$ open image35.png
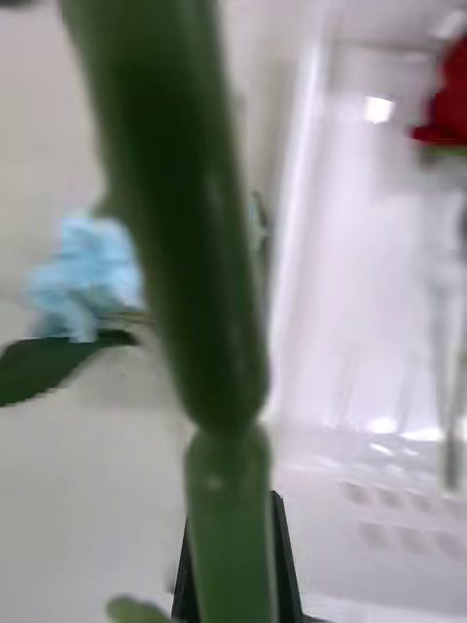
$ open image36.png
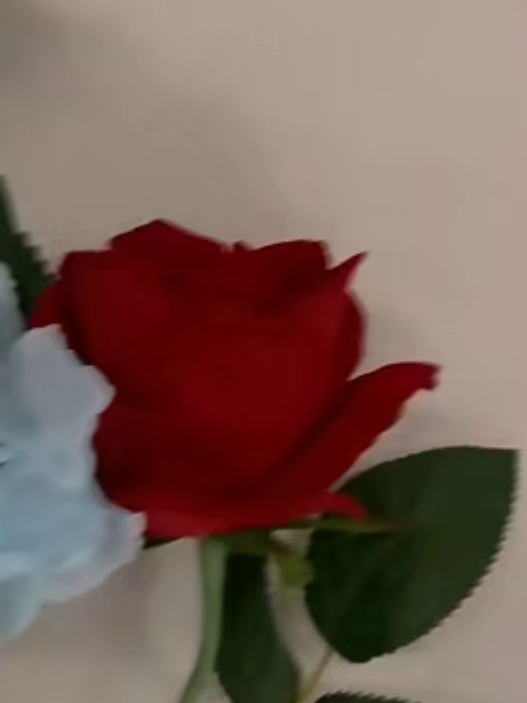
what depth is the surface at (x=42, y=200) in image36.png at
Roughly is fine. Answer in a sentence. As far as I can tell, the surface at (x=42, y=200) in image36.png is 19 cm from the camera.
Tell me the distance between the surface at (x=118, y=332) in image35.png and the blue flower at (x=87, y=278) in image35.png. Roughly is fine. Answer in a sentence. The straight-line distance between the surface at (x=118, y=332) in image35.png and the blue flower at (x=87, y=278) in image35.png is 5 cm.
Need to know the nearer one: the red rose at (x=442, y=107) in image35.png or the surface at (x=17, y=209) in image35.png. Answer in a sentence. Looking at the red rose at (x=442, y=107) in image35.png and the surface at (x=17, y=209) in image35.png, what sits nearer the lens is the red rose at (x=442, y=107) in image35.png.
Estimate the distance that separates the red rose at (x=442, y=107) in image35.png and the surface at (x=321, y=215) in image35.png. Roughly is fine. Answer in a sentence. The direct distance between the red rose at (x=442, y=107) in image35.png and the surface at (x=321, y=215) in image35.png works out to 10 cm.
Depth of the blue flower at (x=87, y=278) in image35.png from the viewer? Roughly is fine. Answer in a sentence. The z-distance from the camera to the blue flower at (x=87, y=278) in image35.png is 25 cm.
